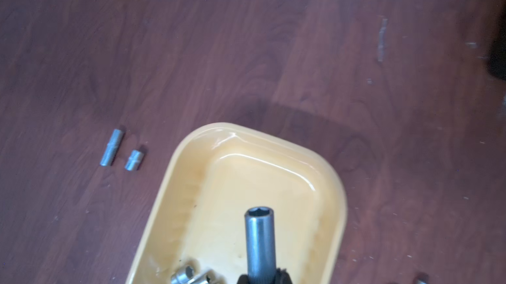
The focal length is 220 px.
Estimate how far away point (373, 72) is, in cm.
25.9
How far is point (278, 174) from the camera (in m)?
0.253
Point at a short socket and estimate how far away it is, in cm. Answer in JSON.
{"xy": [182, 276], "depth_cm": 24.2}
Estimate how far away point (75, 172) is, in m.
0.284
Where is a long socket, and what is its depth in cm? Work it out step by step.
Pixel: (258, 217)
Endpoints: (247, 268), (276, 267)
Size in pixels = √((276 − 247)² + (268 − 267)²) = 29 px
Physical size ≈ 1.1 cm
Depth = focal length × physical size / size in pixels = 220 × 1.1 / 29 = 8.3 cm
